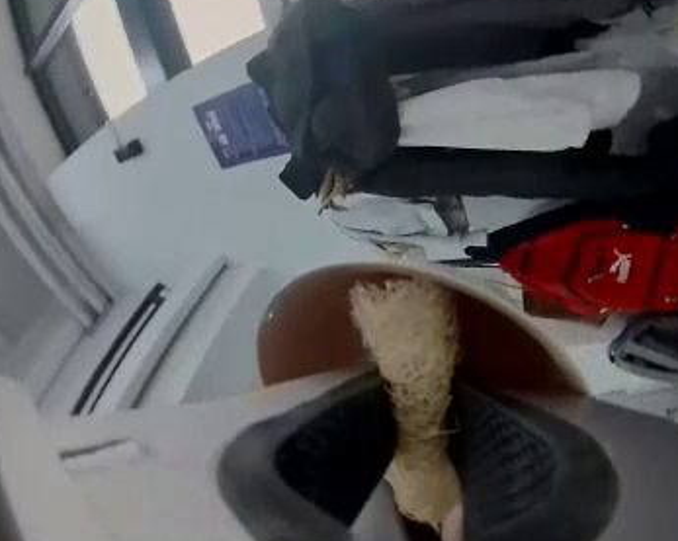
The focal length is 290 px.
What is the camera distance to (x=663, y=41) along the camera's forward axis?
287 mm

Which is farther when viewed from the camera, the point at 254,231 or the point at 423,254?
the point at 254,231

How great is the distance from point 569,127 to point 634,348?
67.9 cm

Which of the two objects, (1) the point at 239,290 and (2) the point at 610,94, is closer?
(2) the point at 610,94

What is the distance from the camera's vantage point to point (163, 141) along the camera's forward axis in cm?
137.0

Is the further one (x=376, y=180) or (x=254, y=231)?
(x=254, y=231)

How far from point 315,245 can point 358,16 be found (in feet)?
3.799

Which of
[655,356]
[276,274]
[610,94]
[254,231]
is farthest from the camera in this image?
[276,274]

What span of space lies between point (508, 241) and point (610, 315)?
423 mm

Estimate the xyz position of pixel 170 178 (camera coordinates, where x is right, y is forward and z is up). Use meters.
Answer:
(-0.942, 1.550, 0.462)

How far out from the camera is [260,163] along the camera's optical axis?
4.075ft

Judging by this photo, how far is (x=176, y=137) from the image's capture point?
4.323 feet

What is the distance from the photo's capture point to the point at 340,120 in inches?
19.36

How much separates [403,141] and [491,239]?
0.503 metres

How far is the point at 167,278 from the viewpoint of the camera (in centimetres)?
249.2

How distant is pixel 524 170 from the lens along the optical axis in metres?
0.486

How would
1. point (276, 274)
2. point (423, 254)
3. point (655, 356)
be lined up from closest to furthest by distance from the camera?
point (655, 356) → point (423, 254) → point (276, 274)

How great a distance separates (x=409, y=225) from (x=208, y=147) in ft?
3.415

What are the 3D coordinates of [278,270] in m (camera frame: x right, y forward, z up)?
(-0.361, 1.811, -0.003)

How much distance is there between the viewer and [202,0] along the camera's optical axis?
114.6 cm

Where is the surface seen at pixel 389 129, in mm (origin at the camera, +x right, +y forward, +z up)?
(85, 502, 262)

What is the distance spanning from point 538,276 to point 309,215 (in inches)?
39.48

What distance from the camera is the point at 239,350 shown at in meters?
1.691
